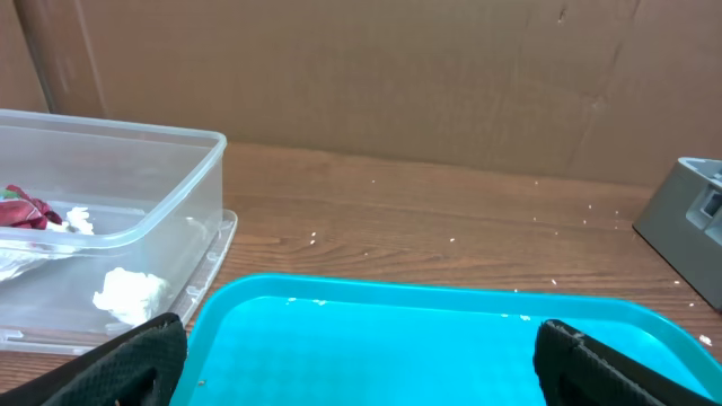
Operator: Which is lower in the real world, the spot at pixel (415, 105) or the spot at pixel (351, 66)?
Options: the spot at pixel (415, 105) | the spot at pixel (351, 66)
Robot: the spot at pixel (415, 105)
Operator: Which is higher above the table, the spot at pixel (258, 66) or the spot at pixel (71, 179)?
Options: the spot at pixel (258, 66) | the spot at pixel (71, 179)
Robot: the spot at pixel (258, 66)
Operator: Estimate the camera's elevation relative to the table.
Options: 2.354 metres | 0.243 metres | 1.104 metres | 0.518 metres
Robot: 0.243 metres
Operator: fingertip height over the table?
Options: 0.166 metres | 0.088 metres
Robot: 0.166 metres
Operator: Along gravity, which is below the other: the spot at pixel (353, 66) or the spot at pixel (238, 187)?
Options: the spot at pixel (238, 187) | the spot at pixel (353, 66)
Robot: the spot at pixel (238, 187)
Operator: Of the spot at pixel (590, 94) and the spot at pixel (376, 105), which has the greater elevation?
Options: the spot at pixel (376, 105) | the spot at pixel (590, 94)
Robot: the spot at pixel (590, 94)
